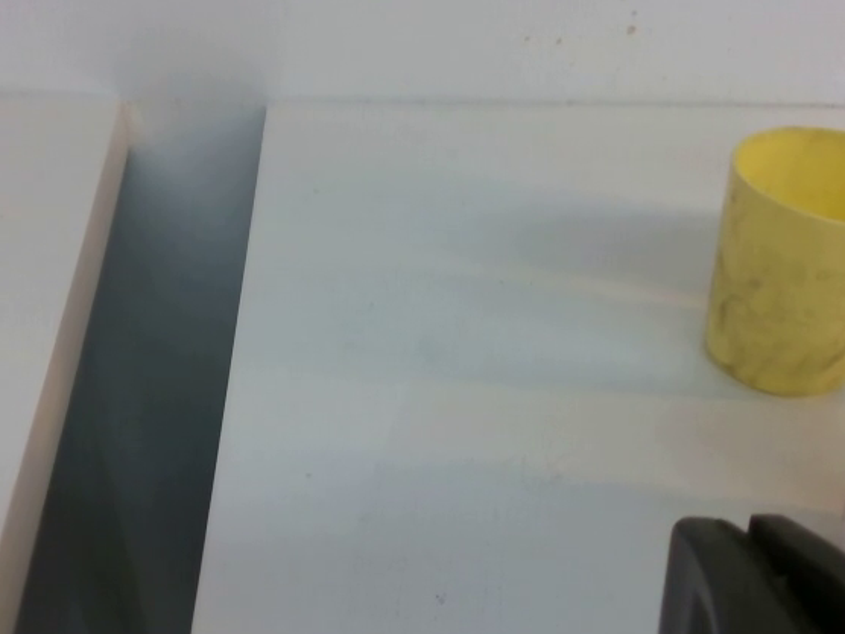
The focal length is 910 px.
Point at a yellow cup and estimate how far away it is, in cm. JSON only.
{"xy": [794, 262], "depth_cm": 32.5}
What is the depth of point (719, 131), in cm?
56.1
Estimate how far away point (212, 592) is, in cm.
29.3
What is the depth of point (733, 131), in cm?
56.1
